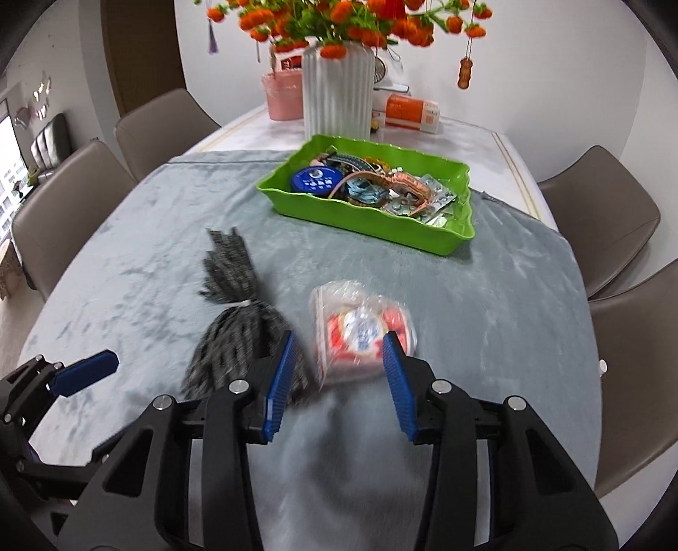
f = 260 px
* **the pink cup @ column 282, row 99 range from camera:** 528 millimeters
* **distance from camera to the green tray @ column 423, row 235:** 256 millimeters
* **the surface at column 315, row 98 depth estimate:** 339 millimeters
* **estimated 3D distance, the orange box @ column 410, row 112 to the surface at column 205, row 240:** 515 millimeters
* **the orange box @ column 410, row 112 distance to camera:** 505 millimeters
* **camera range to the surface at column 333, row 271:** 261 millimeters
